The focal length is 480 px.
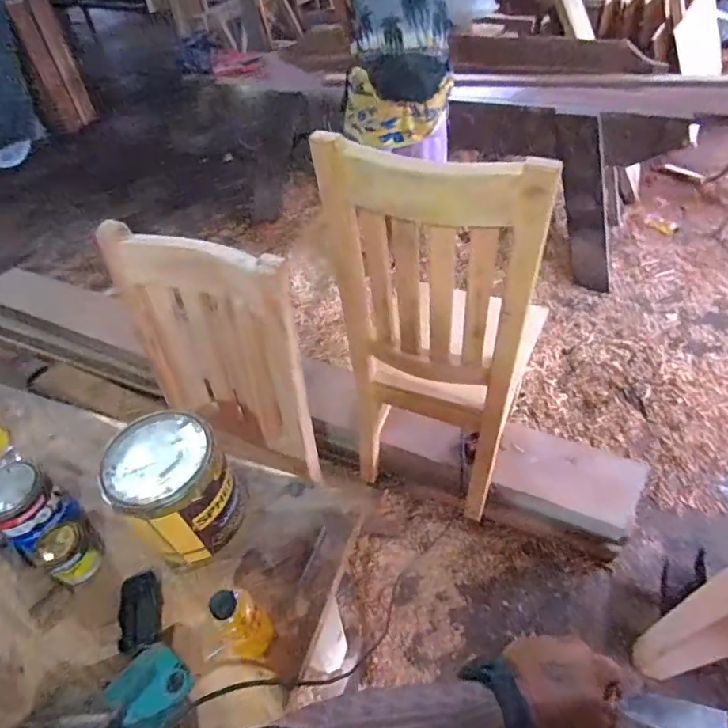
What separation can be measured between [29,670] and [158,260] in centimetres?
64.3

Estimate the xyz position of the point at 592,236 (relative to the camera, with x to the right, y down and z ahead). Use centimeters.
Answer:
(99.6, -55.4, 211.6)

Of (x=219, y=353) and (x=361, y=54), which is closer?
(x=219, y=353)

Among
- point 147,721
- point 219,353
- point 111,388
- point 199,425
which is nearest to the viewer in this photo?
point 147,721

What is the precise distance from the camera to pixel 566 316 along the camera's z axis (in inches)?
83.72

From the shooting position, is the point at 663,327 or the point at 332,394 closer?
the point at 332,394

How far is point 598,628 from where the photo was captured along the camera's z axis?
1.345 meters

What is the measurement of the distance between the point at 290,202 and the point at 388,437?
168.8 centimetres

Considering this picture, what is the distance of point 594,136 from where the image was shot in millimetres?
1897

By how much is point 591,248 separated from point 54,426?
2.153 metres

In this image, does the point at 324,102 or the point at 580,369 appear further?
the point at 324,102

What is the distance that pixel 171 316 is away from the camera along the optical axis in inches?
37.93

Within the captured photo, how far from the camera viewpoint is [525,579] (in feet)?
4.657

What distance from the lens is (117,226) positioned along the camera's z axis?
0.866 m

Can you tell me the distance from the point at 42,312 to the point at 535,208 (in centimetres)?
232.4

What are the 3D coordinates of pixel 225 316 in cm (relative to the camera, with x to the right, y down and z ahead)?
(-26.2, -9.1, 92.0)

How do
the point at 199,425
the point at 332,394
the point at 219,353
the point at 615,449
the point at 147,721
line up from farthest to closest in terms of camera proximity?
the point at 615,449 > the point at 332,394 > the point at 219,353 > the point at 199,425 > the point at 147,721

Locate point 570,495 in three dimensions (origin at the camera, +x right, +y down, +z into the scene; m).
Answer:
(0.568, 0.362, 1.331)

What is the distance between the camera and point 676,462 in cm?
166.8

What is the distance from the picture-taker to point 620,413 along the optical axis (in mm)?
1781

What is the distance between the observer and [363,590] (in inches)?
55.12

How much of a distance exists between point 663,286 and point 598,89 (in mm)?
954

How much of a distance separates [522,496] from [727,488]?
2.635 feet
